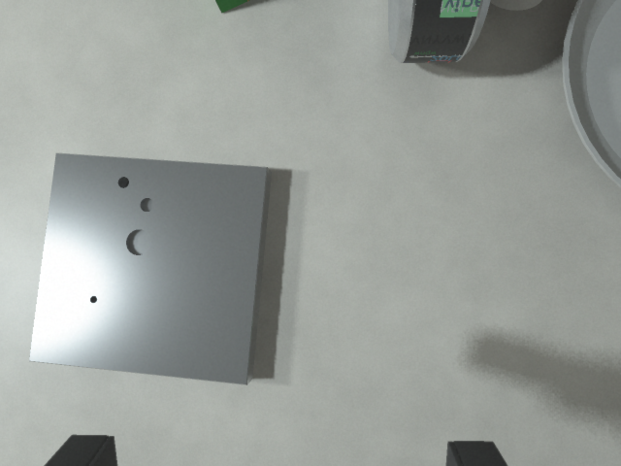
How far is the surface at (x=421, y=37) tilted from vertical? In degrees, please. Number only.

14

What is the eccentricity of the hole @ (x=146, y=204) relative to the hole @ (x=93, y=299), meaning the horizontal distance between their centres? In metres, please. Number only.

0.057

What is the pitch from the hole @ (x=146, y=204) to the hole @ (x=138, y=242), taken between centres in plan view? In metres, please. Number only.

0.020

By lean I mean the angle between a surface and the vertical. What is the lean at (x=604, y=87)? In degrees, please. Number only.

90

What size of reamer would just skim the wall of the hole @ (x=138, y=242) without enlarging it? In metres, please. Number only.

0.014

